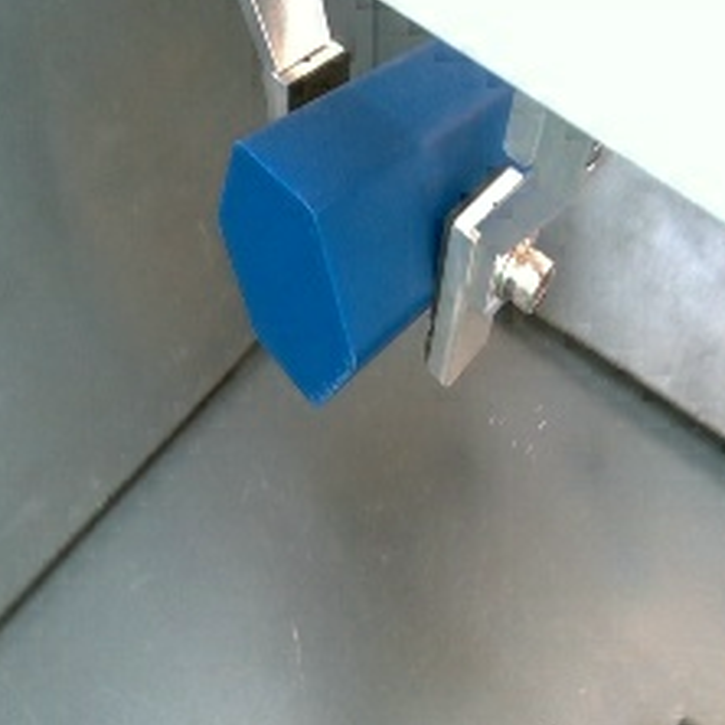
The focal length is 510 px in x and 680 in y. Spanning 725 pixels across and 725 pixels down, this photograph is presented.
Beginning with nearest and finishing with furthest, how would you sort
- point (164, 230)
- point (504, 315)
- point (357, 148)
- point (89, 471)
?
1. point (357, 148)
2. point (89, 471)
3. point (164, 230)
4. point (504, 315)

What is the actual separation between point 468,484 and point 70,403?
6.81 inches

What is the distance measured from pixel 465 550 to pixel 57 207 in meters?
0.199

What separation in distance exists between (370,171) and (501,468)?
0.517 feet

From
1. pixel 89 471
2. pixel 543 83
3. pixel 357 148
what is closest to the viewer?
pixel 543 83

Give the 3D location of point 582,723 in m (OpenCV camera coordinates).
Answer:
(0.082, 0.101, 0.190)

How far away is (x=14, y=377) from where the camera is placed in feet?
0.628

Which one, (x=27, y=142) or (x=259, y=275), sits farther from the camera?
(x=27, y=142)

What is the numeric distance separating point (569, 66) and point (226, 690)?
7.35 inches

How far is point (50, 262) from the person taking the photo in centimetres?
20.0

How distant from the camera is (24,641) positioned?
0.190 meters

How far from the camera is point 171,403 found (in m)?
0.230

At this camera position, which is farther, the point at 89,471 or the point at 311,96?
the point at 89,471

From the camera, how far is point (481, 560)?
0.218m

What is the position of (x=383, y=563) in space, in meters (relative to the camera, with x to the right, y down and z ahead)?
(0.009, 0.064, 0.215)

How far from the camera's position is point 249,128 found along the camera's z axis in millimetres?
256

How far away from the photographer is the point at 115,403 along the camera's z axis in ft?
0.703

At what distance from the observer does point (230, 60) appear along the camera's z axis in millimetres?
250

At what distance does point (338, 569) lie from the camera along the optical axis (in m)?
0.212

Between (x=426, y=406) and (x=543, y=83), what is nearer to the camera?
(x=543, y=83)

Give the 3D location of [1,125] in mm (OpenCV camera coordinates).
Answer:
(-137, -68, 190)

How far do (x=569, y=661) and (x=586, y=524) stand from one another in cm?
4.8

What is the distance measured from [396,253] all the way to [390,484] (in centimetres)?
12.7
